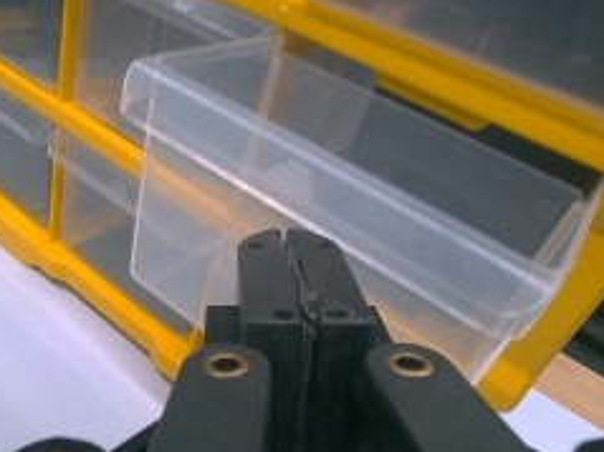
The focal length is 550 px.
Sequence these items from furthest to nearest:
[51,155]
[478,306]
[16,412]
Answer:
[51,155] → [16,412] → [478,306]

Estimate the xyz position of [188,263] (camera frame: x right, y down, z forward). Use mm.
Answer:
(-37, 12, 175)

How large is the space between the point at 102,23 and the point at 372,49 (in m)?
0.141

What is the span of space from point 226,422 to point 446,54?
14.9cm

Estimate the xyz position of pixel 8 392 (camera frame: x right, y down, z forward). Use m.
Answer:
(-0.151, 0.086, 0.265)

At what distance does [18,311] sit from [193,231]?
202 millimetres

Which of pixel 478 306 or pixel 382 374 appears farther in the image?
pixel 478 306

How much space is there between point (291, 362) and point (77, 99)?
0.247 m

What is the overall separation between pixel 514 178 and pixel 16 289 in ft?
0.944

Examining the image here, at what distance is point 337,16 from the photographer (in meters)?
0.192

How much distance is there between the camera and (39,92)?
0.289 meters

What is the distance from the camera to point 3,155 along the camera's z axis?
13.17 inches

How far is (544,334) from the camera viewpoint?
0.619 ft

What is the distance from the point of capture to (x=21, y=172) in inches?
13.04

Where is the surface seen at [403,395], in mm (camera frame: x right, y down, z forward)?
(12, 21, 70)

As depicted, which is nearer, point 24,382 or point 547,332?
point 547,332

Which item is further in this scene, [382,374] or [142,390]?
[142,390]

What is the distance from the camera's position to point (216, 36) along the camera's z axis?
213mm

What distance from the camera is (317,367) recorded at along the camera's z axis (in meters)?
0.084

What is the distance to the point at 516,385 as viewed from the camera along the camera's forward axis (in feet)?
0.647

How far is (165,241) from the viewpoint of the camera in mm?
175

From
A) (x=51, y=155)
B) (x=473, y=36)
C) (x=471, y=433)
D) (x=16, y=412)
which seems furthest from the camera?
(x=51, y=155)

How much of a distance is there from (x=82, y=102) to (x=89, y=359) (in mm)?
143
